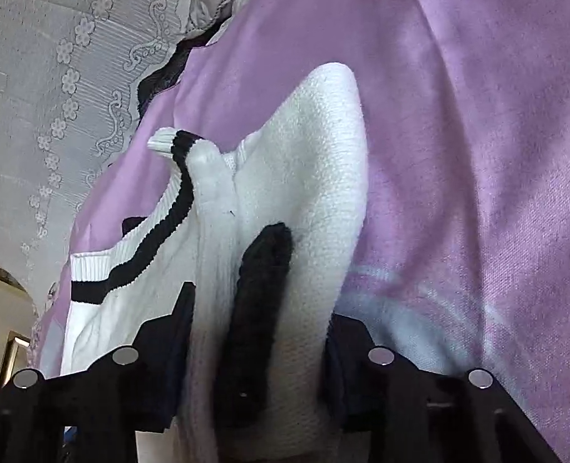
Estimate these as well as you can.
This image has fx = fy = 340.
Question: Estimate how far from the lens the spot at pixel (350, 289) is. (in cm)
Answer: Approximately 11.1 cm

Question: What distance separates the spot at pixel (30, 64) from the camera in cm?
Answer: Approximately 43.2 cm

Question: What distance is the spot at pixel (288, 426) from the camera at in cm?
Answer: Approximately 8.5 cm

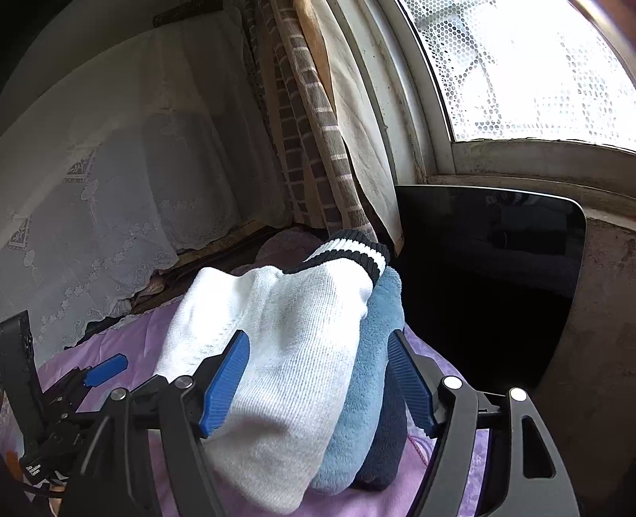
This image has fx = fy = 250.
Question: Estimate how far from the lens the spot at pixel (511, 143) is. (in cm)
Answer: Approximately 31.1 cm

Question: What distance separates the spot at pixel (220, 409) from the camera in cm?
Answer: Approximately 7.5 cm

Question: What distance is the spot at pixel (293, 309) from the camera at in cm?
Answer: Approximately 16.2 cm

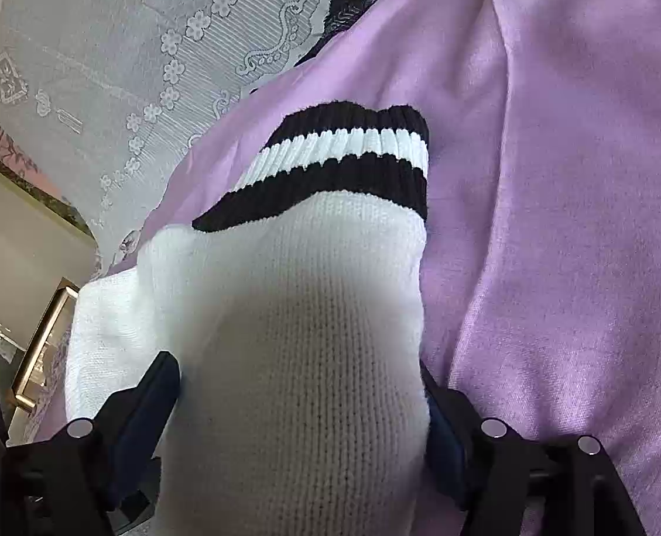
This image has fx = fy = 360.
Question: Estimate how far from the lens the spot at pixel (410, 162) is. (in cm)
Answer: Approximately 14.0 cm

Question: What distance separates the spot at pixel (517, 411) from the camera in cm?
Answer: Approximately 8.3 cm

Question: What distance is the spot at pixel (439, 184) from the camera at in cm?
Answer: Approximately 15.0 cm

